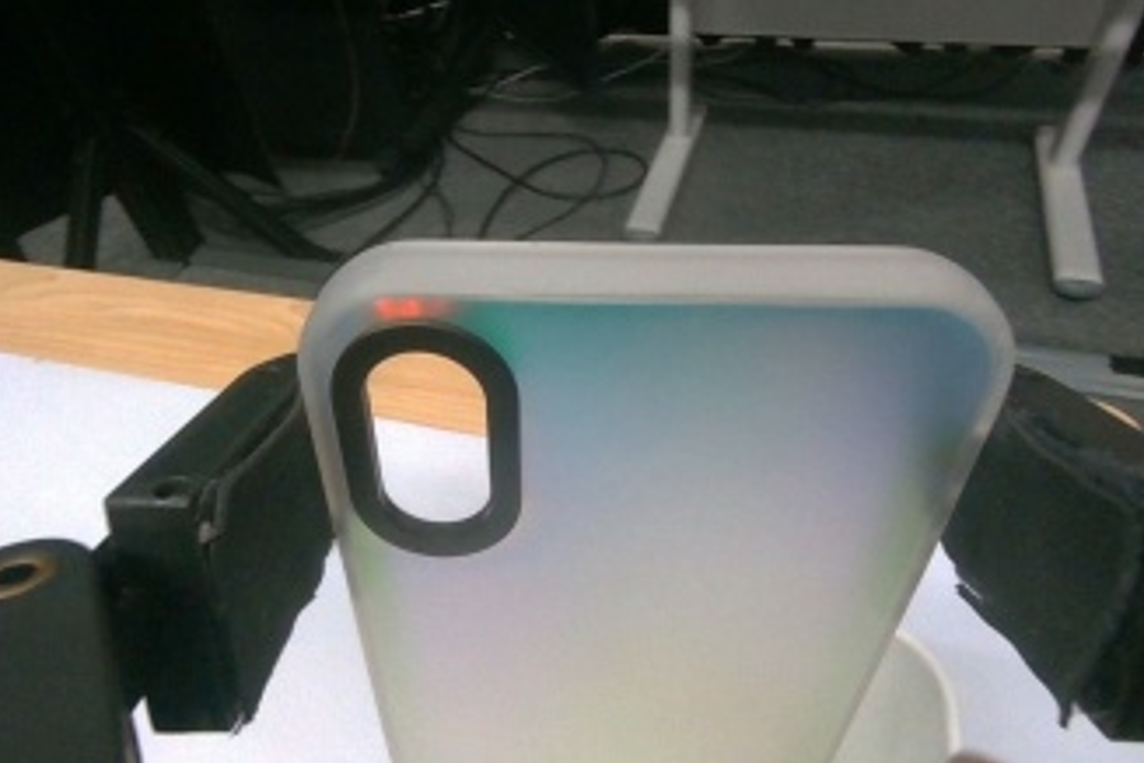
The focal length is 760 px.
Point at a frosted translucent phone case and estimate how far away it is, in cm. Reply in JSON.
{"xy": [743, 393], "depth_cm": 7.2}
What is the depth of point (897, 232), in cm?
143.6
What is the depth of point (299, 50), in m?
1.472
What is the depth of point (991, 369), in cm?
7.1
